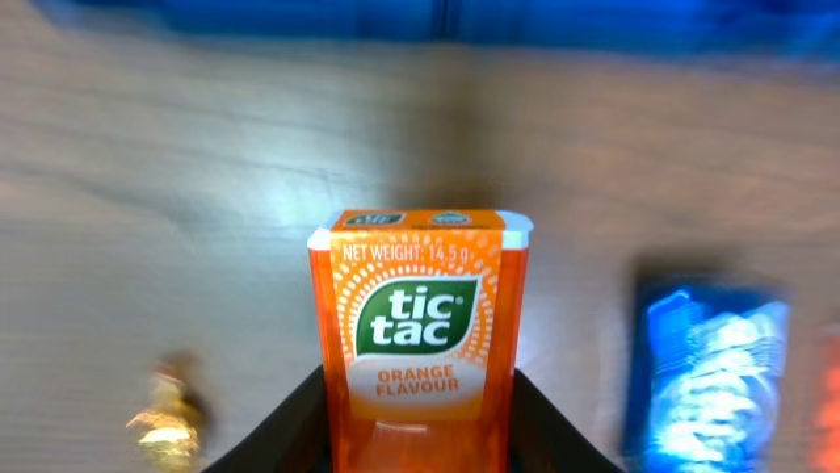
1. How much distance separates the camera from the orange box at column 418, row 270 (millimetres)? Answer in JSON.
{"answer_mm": 67}
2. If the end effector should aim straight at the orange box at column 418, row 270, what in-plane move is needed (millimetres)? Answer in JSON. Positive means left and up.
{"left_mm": -2, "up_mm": 41}
